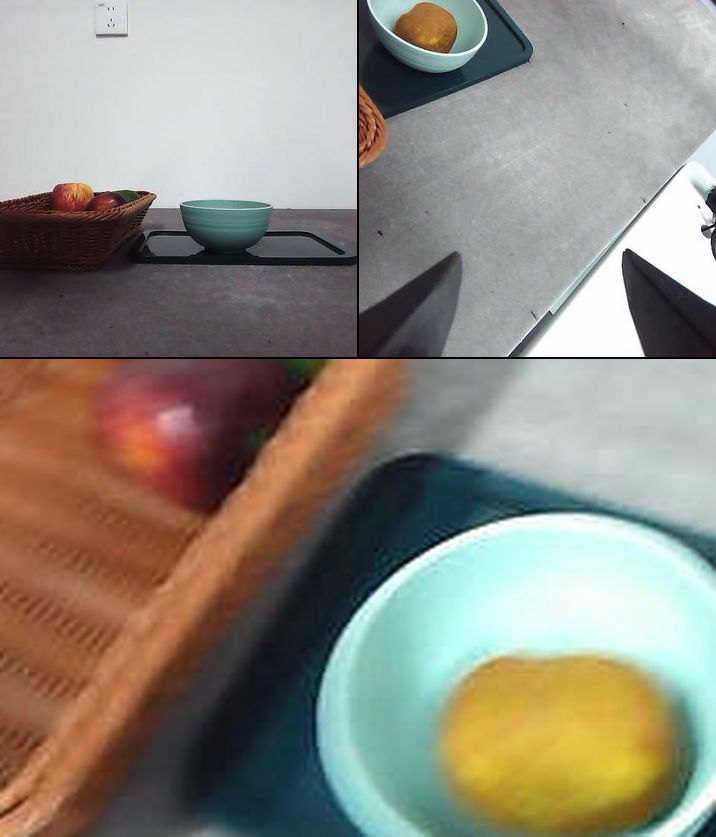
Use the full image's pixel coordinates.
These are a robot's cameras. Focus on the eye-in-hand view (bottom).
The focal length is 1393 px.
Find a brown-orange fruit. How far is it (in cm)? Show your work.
Location: (559, 739)
Opposite edges: (438, 748), (683, 748)
Apparent size = 683 - 438 = 245 px
Actual size: about 7.2 cm
Depth = focal length * actual size / apparent size = 1393 * 7.2 / 245 = 40.9 cm
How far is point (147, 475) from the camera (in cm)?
47.5
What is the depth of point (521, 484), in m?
0.50
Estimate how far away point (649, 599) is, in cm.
41.7
